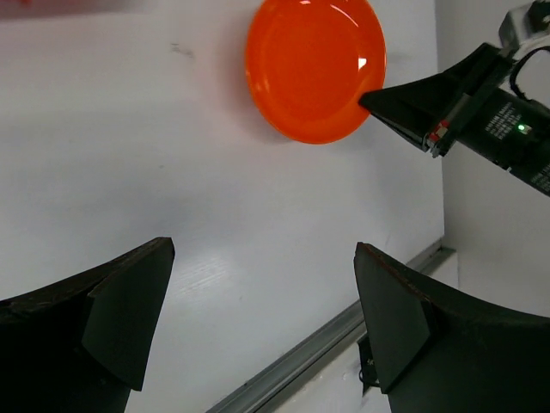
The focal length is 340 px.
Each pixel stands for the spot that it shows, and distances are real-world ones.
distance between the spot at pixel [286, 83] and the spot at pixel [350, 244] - 282 millimetres
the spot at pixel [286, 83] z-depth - 341 millimetres
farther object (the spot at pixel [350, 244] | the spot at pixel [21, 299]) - The spot at pixel [350, 244]
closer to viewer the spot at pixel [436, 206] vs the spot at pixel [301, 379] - The spot at pixel [301, 379]
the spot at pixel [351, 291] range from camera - 542 millimetres
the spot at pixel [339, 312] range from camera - 527 millimetres
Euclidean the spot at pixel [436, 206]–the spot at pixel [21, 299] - 759 millimetres
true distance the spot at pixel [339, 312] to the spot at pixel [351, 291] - 40 millimetres
